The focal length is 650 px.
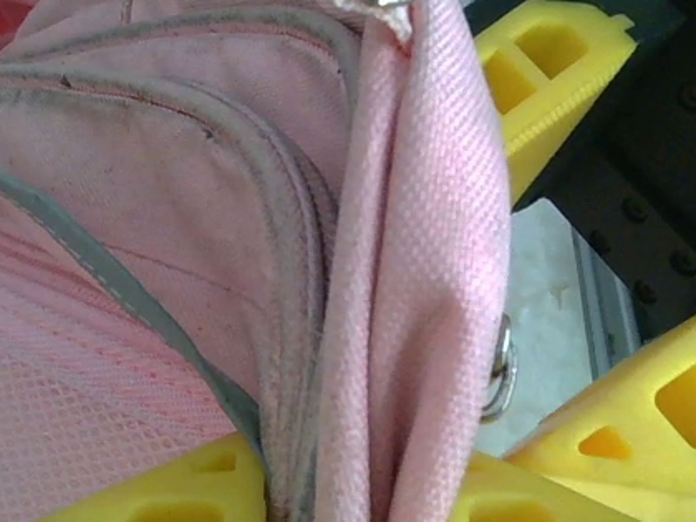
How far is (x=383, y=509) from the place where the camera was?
6.7 cm

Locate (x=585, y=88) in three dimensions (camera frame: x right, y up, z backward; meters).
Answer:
(0.043, 0.031, -0.117)

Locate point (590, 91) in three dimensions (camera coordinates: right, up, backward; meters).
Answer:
(0.045, 0.031, -0.120)

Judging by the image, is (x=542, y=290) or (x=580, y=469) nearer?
(x=580, y=469)

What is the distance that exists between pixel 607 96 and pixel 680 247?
1.61 inches

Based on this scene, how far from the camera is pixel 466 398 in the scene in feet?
0.212

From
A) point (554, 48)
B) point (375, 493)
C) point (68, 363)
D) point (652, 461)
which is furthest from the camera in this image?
point (68, 363)

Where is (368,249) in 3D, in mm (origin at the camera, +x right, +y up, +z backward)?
(2, 1, -68)

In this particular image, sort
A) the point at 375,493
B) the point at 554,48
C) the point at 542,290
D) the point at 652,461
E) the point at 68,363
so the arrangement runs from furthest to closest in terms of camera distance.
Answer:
1. the point at 542,290
2. the point at 68,363
3. the point at 554,48
4. the point at 652,461
5. the point at 375,493

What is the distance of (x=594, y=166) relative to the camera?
0.514 feet

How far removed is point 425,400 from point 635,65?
9.3 cm

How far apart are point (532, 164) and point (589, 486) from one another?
6.5cm

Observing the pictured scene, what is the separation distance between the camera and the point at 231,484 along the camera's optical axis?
0.076 m

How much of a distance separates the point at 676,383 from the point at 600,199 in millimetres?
70

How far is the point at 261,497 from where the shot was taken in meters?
0.073

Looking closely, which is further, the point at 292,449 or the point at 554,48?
the point at 554,48

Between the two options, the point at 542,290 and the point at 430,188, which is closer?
the point at 430,188

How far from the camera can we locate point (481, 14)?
0.121 meters

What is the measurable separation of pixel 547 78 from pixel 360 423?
0.080m

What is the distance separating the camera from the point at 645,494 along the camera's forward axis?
0.308 ft

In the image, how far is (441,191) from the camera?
6.8cm

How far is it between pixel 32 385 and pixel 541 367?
283mm

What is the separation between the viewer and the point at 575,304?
42.1 centimetres
